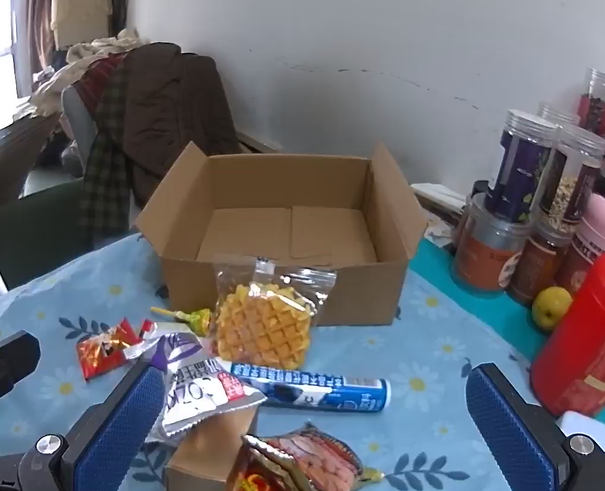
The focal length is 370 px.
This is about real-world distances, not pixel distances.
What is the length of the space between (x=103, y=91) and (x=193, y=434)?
0.86m

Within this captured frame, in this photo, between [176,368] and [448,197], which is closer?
[176,368]

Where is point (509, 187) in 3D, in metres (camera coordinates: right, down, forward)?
(0.216, -0.062, 0.338)

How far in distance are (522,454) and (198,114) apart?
3.359 feet

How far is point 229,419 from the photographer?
0.22 meters

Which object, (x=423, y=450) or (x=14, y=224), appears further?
(x=14, y=224)

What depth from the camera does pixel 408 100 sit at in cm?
64.4

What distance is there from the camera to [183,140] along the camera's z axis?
91.1 centimetres

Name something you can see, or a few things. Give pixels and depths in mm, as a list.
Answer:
- red canister [601,336]: 217 mm
- small brown carton [210,470]: 172 mm

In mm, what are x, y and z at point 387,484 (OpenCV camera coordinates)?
(63, 181, 230)

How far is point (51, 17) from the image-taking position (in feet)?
6.68

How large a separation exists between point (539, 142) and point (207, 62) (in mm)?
906

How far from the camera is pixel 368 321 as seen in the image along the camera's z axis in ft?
1.20

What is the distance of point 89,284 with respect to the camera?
1.237 feet

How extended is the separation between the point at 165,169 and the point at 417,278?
0.71m

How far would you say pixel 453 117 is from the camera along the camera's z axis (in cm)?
58.0

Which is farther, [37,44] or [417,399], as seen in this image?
[37,44]

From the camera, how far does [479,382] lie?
9.4cm
